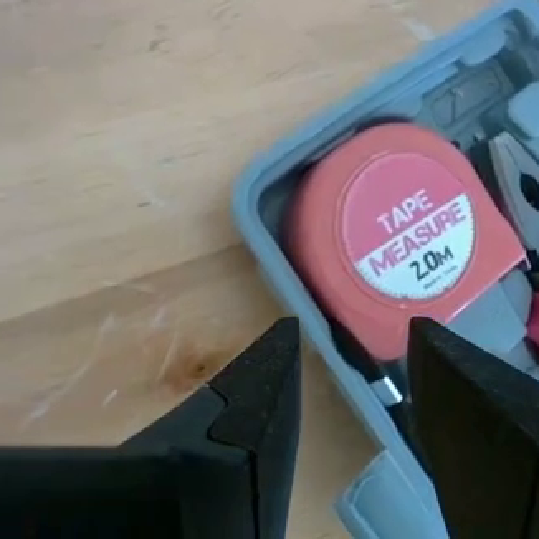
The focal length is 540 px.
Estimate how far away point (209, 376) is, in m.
0.157
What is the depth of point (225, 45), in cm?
16.2
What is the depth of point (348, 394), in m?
0.147
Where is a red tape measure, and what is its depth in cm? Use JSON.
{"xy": [409, 242], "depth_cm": 14.8}
